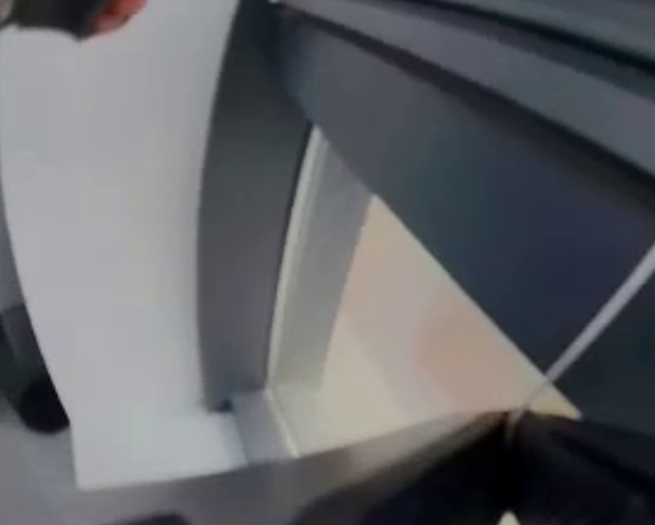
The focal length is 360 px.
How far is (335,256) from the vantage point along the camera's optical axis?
0.640m

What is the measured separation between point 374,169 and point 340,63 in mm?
78

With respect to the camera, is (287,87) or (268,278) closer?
(287,87)

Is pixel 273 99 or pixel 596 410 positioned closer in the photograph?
pixel 596 410

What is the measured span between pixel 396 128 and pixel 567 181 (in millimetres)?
94

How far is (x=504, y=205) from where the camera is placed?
10.0 cm

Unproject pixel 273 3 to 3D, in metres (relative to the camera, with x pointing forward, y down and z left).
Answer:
(0.354, -0.261, 0.078)

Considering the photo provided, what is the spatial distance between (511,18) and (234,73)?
38.2cm

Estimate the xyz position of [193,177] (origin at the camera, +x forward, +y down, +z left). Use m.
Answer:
(0.498, -0.105, 0.176)

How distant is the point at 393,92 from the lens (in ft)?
0.505

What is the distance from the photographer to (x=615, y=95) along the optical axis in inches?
2.27

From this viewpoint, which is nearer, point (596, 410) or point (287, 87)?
point (596, 410)

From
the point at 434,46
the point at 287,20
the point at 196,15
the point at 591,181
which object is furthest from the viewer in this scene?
the point at 196,15

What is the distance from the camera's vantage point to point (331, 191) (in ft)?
1.776

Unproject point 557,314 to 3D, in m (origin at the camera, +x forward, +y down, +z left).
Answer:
(0.087, 0.016, -0.062)

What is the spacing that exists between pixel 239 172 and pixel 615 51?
46.4cm

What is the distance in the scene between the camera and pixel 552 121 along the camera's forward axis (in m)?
0.076

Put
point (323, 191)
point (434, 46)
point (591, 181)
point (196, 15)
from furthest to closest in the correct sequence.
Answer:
point (323, 191)
point (196, 15)
point (434, 46)
point (591, 181)

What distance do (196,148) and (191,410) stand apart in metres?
0.503

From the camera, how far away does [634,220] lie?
0.060m

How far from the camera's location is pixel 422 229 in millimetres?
146

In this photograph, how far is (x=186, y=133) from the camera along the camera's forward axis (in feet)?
1.508

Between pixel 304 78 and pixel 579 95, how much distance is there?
0.812ft
